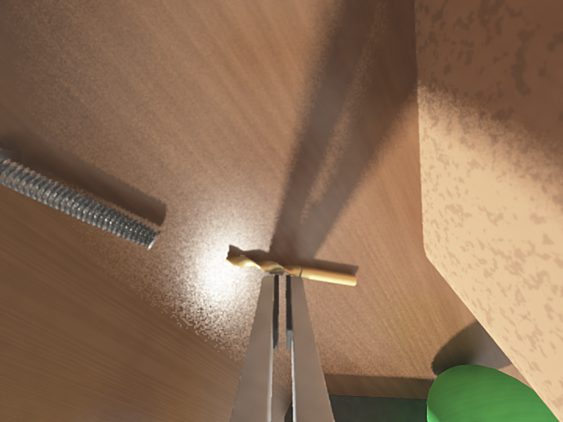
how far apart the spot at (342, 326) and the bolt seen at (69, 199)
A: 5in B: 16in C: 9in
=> A
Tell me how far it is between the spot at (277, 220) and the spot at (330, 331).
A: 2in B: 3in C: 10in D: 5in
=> B
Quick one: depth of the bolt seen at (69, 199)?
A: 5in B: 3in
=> B
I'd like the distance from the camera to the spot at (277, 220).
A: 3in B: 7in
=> A
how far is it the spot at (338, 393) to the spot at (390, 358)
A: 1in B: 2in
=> B
